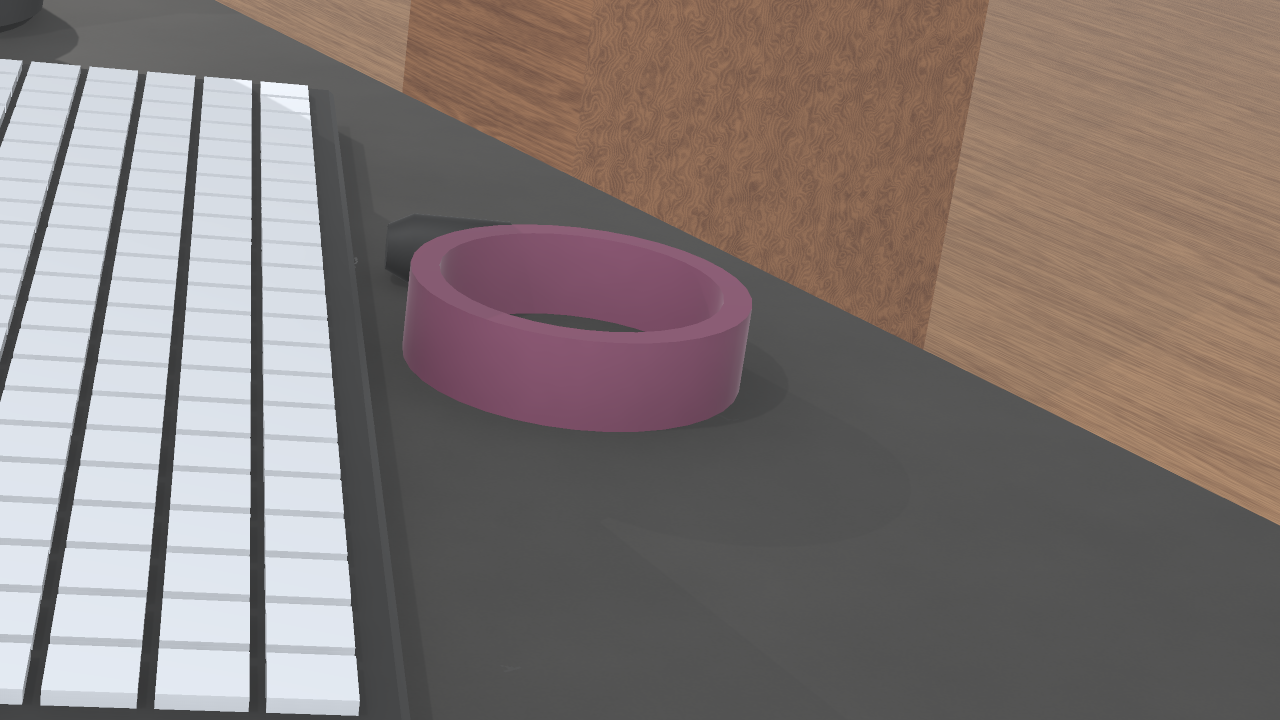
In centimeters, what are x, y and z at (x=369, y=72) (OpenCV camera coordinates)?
(-43.1, -45.8, 358.1)

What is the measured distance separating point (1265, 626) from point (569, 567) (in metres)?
0.159

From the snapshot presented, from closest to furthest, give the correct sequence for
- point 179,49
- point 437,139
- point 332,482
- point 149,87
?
1. point 332,482
2. point 149,87
3. point 437,139
4. point 179,49

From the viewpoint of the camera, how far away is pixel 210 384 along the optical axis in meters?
0.516

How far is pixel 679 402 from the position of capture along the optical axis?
1.872ft

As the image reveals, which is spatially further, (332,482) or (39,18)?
(39,18)

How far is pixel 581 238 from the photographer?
63.3 centimetres

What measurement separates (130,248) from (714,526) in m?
0.182

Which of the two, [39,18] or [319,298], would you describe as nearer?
[319,298]

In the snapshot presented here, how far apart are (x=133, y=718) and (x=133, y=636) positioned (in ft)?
0.077

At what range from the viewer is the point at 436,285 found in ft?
1.896

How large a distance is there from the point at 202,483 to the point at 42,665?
77 millimetres

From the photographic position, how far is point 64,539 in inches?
17.36

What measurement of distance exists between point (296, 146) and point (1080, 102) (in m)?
3.485

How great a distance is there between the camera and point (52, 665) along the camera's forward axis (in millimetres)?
390

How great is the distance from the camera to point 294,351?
54.1cm

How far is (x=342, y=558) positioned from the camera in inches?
17.51

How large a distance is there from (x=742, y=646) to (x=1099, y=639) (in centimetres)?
8.3

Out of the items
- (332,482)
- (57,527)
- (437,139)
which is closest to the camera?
(57,527)

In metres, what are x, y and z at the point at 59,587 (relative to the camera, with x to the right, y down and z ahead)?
(-0.108, 0.042, 0.417)

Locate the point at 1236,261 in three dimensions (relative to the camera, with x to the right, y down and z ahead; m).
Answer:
(0.856, -0.141, 3.224)

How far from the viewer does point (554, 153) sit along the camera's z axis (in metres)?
1.887
